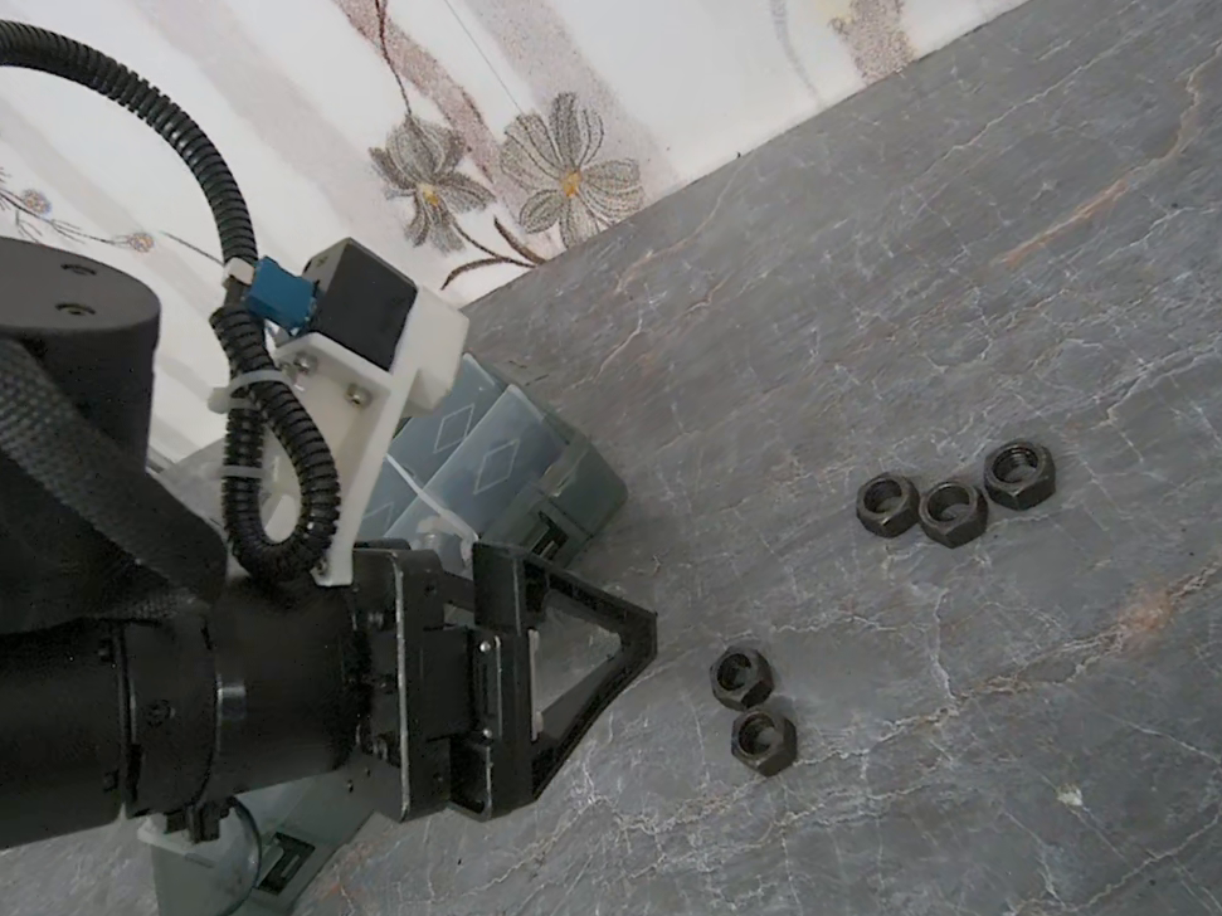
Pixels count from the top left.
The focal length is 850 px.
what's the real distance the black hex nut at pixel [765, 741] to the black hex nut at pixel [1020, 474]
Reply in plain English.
That's roughly 0.128 meters.

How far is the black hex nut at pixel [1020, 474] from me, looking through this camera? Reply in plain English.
The black hex nut at pixel [1020, 474] sits about 0.307 meters away.

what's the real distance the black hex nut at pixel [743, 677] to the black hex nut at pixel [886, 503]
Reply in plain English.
Straight line: 0.085 meters.

